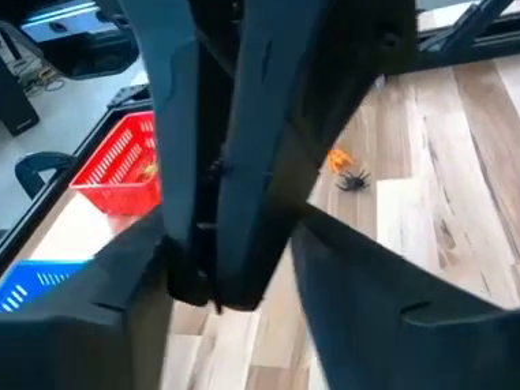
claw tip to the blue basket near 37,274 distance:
360 mm.
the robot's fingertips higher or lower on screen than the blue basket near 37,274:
Higher.
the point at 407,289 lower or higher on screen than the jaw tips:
Lower.
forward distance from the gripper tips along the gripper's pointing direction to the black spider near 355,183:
297 mm.
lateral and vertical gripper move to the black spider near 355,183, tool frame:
Right: 141 mm, then down: 124 mm.
